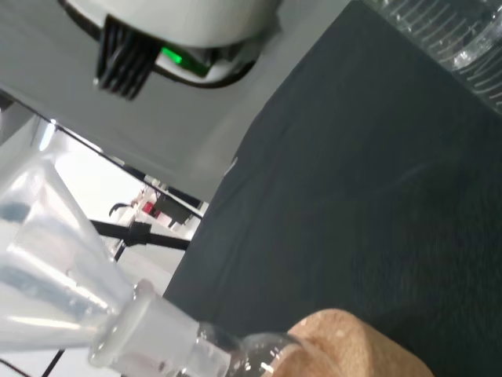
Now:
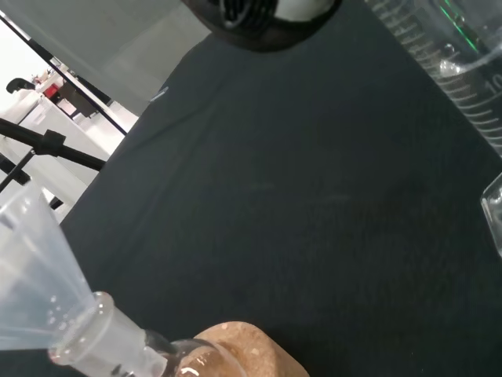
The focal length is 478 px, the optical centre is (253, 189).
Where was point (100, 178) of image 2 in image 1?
[187, 255]
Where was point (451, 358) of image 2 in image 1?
out of view
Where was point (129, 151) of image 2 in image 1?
[209, 222]
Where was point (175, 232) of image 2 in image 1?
[256, 272]
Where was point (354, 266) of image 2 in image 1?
[450, 225]
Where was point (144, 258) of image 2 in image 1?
[230, 307]
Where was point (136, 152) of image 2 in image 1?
[215, 220]
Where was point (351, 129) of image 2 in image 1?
[414, 104]
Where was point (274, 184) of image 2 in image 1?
[345, 187]
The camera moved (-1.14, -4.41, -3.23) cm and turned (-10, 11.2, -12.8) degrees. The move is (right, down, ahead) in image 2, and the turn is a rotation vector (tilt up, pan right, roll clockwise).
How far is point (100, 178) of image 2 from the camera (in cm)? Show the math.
Match in image 1: (187, 255)
Lens distortion: small
Without the rotation = (187, 255) rotated by (10, -11.2, 12.8) degrees = (85, 145)
Parallax in y = 145 - 178 = -33 px
Pixels from centre = 145 - 189 = -44 px
Depth = (focal length × move down - pixels from centre × move ahead) / parallax = (478 × (-4.41) - (-44) × (-3.23)) / (-33) = (-2107.98 - 142.12) / (-33) = -2250.1 / (-33) = 68.2 cm
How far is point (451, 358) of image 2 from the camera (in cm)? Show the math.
Match in image 1: out of view, so can't triangulate
Estimated depth ≈ 17.0 cm
